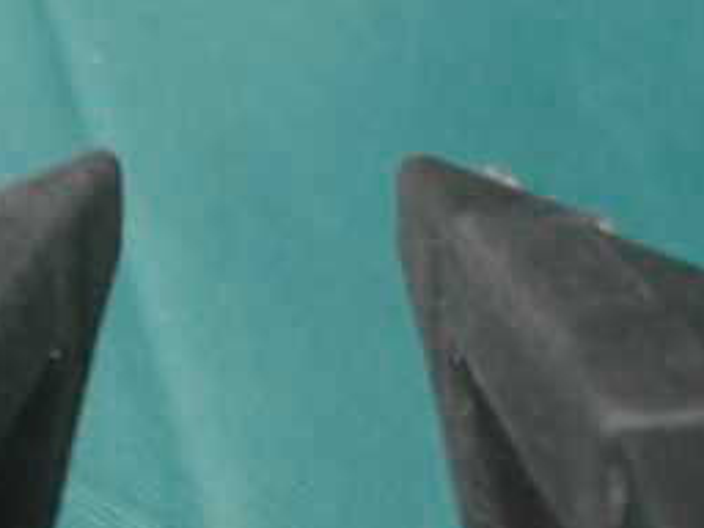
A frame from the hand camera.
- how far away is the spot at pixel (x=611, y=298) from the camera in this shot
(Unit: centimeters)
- 10.1 centimeters
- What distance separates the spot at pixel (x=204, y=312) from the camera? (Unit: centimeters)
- 29.0 centimeters
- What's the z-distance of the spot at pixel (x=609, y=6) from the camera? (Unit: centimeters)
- 33.9 centimeters
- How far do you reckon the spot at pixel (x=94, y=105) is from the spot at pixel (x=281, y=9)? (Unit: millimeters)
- 41 millimeters
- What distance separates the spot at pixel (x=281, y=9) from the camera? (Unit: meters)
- 0.328 meters
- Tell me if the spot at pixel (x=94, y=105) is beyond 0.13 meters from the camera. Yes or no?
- Yes
